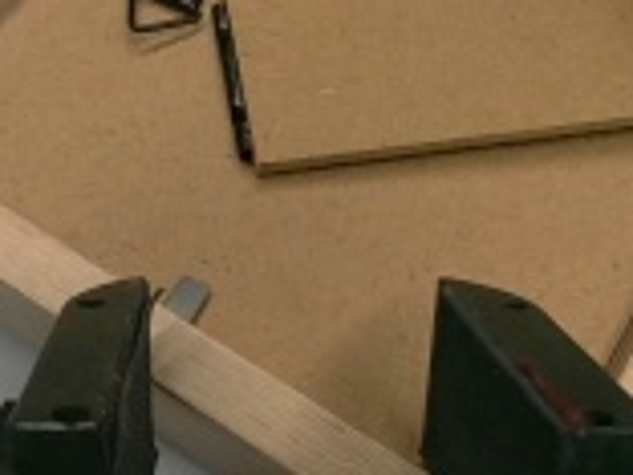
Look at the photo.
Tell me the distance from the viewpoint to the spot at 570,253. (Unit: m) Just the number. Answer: 0.12
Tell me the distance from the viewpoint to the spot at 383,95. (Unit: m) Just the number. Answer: 0.12
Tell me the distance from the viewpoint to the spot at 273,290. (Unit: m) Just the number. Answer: 0.11
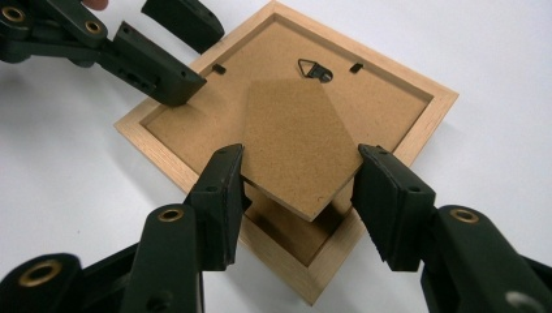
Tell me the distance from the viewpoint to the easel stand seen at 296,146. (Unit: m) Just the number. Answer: 0.09
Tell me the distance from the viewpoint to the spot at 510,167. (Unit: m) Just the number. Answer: 0.15
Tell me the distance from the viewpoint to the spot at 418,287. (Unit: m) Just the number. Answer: 0.13
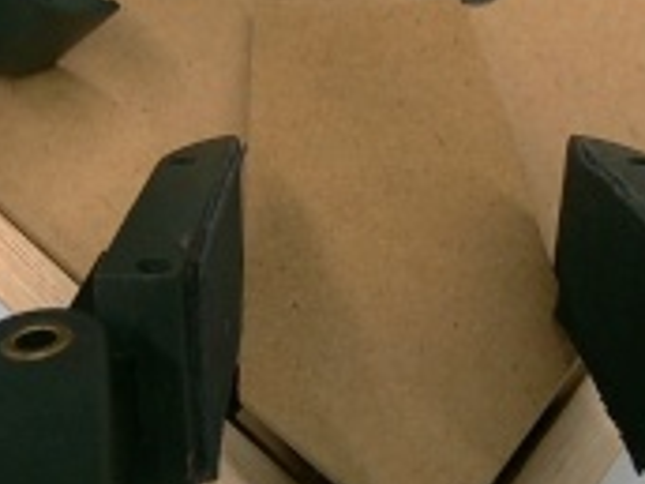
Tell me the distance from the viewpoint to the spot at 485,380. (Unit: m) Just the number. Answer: 0.09
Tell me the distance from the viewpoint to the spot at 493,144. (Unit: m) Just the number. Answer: 0.11
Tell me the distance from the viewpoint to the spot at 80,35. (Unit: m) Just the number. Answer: 0.12
